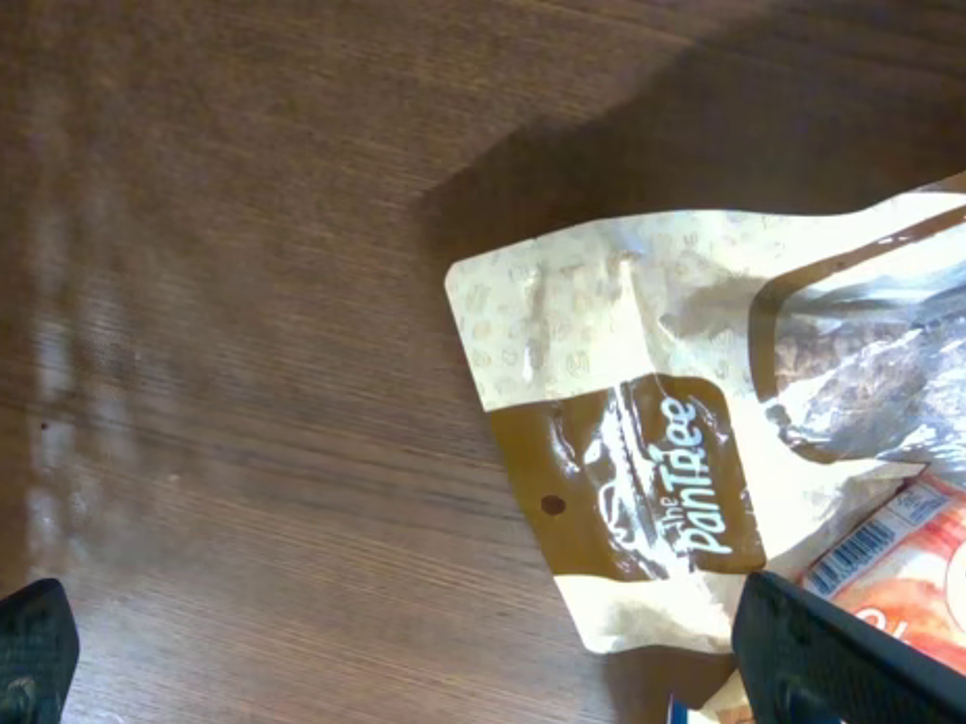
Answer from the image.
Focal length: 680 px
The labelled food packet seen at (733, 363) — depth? around 174 mm
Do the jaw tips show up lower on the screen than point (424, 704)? no
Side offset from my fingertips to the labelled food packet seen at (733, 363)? 84 mm right
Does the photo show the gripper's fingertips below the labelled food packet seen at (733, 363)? yes
